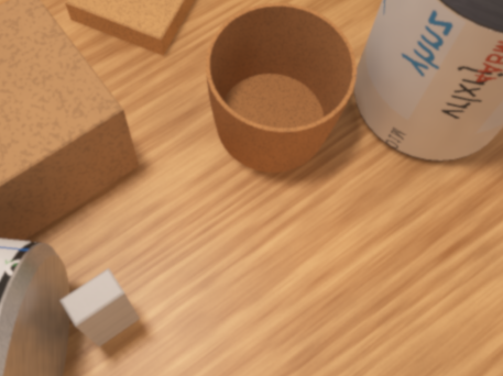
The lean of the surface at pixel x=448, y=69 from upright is 0 degrees.
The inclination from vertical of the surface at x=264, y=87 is 90 degrees.
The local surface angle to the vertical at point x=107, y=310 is 1 degree.
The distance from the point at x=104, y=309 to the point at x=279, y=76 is 151 mm.
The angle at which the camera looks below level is 69 degrees.
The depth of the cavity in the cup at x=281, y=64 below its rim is 50 mm.
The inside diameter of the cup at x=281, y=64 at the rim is 59 mm.
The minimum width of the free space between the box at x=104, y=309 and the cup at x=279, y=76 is 77 mm.
